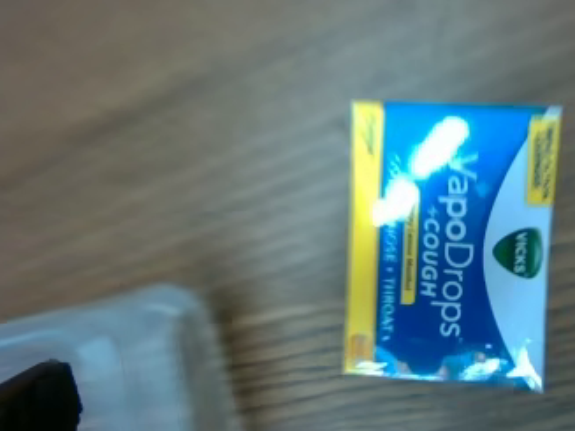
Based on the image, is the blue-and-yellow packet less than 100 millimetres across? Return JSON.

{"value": true}

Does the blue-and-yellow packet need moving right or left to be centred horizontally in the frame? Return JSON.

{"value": "left"}

